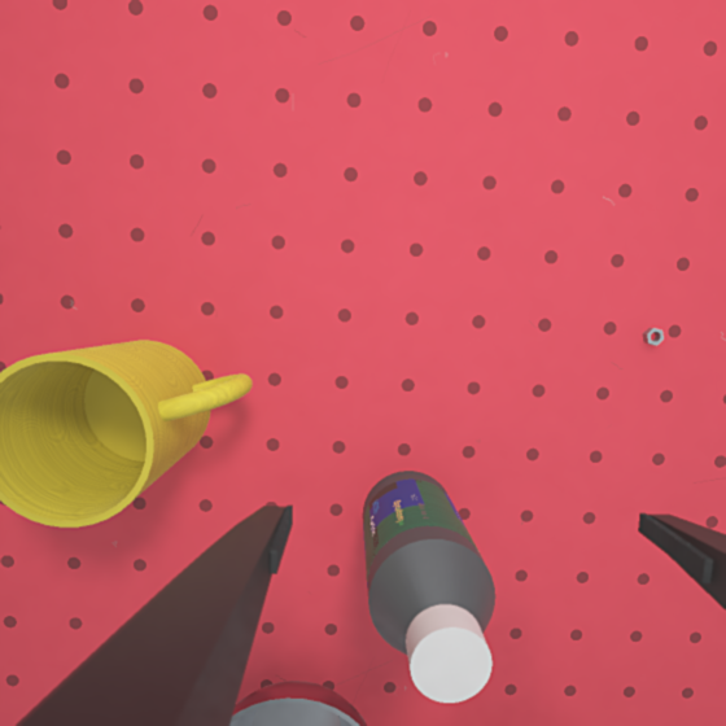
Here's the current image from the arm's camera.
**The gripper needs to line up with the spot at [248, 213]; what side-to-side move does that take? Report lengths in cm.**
10cm to the left

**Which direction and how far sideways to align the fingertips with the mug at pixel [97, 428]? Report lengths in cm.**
19cm to the left

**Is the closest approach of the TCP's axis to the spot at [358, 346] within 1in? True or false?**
false

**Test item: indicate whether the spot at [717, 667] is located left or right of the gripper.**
right

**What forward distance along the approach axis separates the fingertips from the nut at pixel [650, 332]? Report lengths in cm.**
around 14cm

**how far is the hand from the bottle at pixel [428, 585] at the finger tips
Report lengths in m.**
around 0.06m

